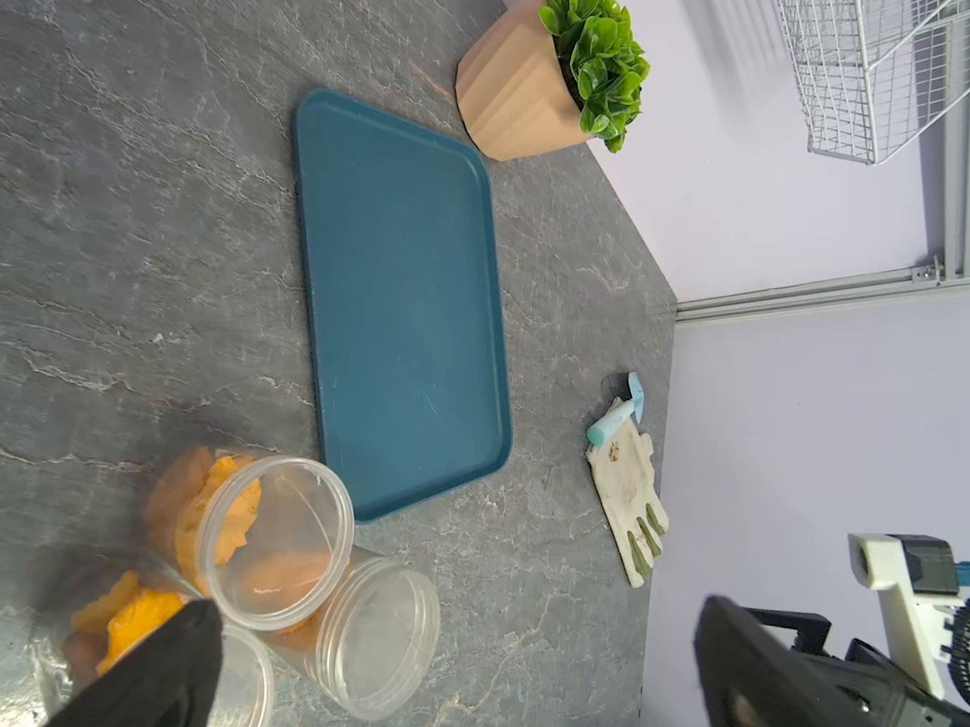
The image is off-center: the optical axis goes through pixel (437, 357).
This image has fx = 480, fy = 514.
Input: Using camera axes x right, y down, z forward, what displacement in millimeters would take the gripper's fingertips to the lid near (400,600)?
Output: (-23, 63, 143)
